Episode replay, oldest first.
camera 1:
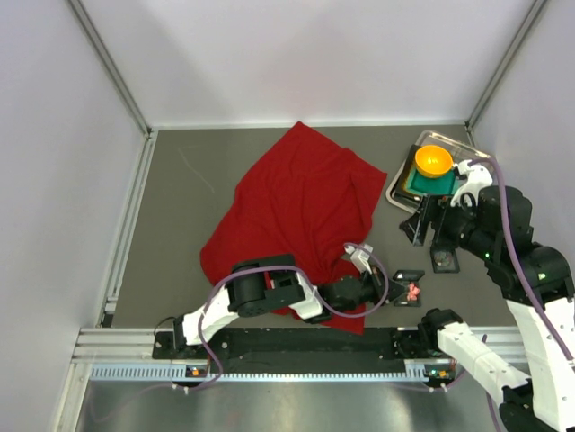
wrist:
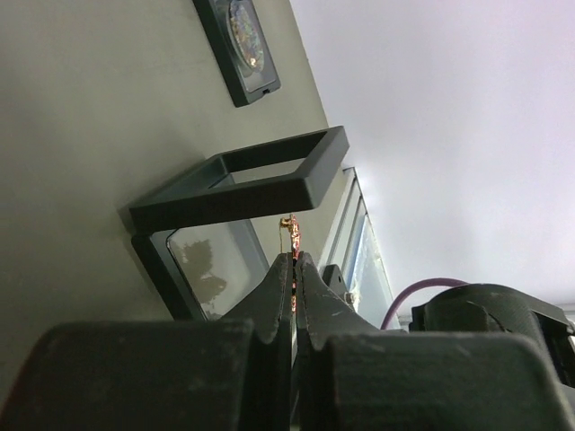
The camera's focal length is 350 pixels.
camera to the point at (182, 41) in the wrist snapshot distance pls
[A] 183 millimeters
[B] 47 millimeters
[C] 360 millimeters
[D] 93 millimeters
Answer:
A
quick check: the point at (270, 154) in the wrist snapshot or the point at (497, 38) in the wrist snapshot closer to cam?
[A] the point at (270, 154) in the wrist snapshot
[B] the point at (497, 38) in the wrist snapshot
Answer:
A
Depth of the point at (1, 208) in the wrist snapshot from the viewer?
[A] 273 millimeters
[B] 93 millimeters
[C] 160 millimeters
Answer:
B
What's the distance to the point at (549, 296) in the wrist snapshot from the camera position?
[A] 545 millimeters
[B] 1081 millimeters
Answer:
A
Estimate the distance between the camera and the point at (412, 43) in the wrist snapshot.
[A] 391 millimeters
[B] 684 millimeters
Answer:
A
